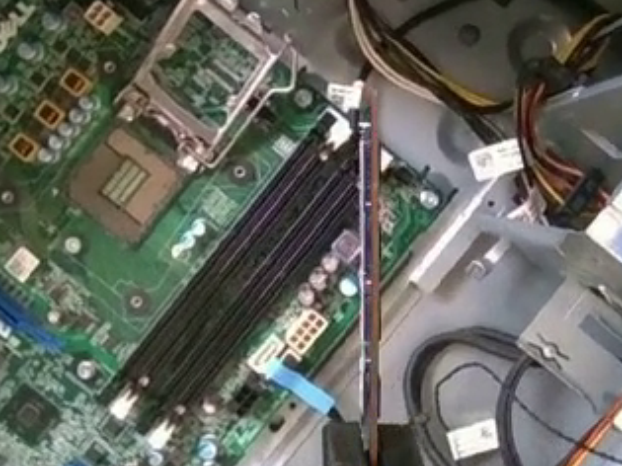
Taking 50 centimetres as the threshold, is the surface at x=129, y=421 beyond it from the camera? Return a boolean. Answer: False
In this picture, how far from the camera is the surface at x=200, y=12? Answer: 34.1 centimetres.
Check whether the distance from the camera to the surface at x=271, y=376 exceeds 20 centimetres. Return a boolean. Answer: True
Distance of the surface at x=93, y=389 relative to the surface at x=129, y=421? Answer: 2.7 centimetres.
